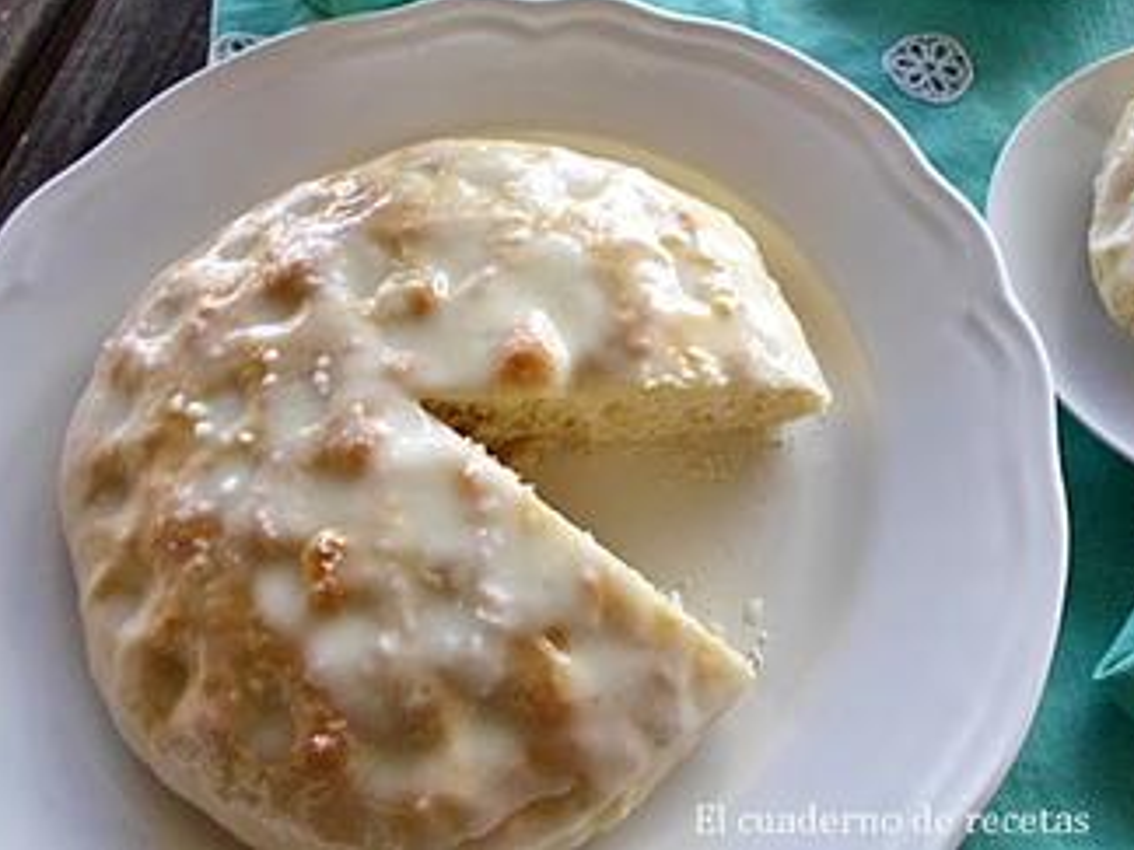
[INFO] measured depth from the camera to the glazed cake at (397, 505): 63.5 cm.
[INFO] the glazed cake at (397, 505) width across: 20.0 cm.
